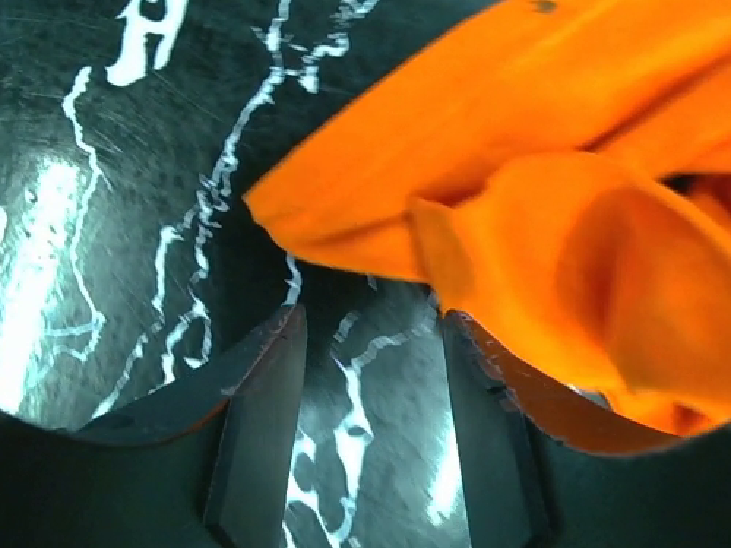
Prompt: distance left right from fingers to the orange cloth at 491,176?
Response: 0.03 meters right

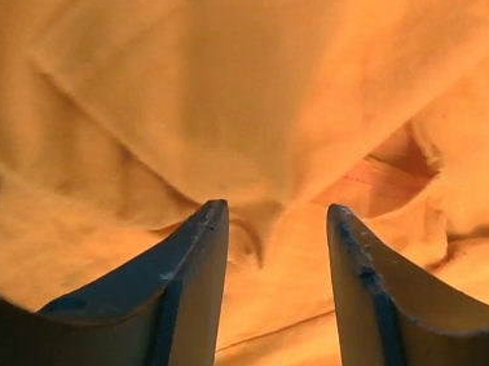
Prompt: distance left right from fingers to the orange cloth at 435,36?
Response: 0.05 meters right

